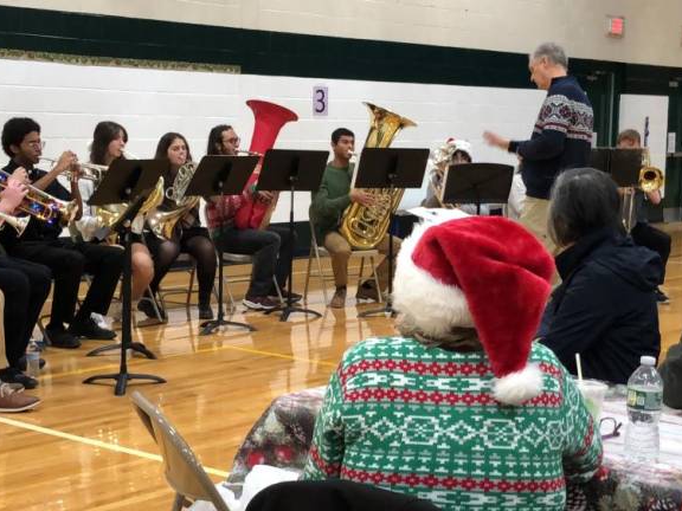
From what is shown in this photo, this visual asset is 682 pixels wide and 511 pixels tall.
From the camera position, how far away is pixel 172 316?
7.90 metres

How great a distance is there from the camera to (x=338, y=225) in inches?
334

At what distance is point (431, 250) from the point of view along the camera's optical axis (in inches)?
86.2

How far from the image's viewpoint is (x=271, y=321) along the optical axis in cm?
783

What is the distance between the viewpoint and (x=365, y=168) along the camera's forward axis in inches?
300

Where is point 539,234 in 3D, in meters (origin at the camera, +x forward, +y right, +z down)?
(6.75, 1.12, -0.12)

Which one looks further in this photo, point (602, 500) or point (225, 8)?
point (225, 8)

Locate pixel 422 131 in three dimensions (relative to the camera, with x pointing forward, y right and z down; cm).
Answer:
(1155, 78, -120)

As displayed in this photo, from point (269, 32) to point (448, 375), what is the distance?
826cm

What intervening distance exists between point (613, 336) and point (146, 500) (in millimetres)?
1742

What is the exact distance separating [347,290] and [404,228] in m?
0.90

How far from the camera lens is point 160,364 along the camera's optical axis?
6.45 metres

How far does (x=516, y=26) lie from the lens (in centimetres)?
1247

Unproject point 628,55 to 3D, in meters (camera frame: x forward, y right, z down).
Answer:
(14.22, 3.43, -2.40)

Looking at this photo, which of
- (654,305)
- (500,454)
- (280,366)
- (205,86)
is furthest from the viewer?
(205,86)

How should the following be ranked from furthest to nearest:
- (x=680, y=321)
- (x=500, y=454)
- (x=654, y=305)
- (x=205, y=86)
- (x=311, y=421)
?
(x=205, y=86) > (x=680, y=321) > (x=654, y=305) > (x=311, y=421) > (x=500, y=454)

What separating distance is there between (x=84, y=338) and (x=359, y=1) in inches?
192

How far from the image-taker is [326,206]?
8340 mm

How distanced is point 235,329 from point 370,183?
1.27 meters

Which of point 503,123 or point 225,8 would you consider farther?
point 503,123

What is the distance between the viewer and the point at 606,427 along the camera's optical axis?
2758 millimetres

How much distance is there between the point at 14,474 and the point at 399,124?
4.61 m

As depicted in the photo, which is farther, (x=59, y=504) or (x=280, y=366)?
(x=280, y=366)
